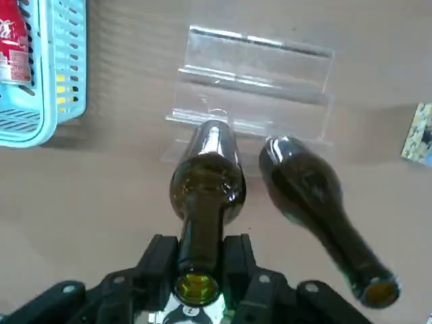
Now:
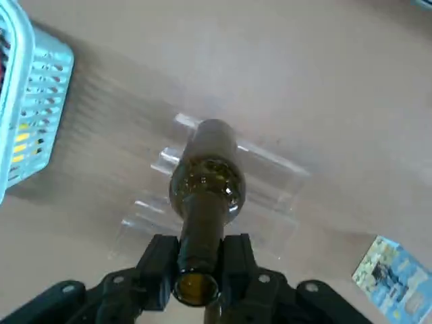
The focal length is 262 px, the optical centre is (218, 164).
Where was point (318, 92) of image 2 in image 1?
out of view
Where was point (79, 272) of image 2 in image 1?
[135, 209]
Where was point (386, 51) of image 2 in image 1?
out of view
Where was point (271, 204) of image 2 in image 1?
[301, 95]
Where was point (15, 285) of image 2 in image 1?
[83, 233]
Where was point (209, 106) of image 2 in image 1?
[220, 9]
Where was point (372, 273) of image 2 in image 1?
[422, 140]
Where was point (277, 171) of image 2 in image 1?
[300, 59]
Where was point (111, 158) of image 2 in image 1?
[140, 86]
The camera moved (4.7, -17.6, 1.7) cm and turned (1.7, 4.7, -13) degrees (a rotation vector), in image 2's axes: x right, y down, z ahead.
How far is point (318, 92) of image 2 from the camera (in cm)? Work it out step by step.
Same point in image 1: out of view, so can't triangulate
Estimated depth ≈ 49.7 cm
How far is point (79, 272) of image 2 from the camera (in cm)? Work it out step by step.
Same point in image 1: (135, 209)
Lens distortion: small
Corrected for the turn = (135, 209) rotated by (-1.7, -4.7, 13) degrees = (101, 195)
Parallax in y = 195 - 272 = -77 px
Pixels from centre = 195 - 164 = 31 px
Depth = (focal length * move down - pixels from centre * move ahead) / parallax = (262 * (-17.6) - 31 * 1.7) / (-77) = (-4611.2 - 52.7) / (-77) = -4663.9 / (-77) = 60.6 cm
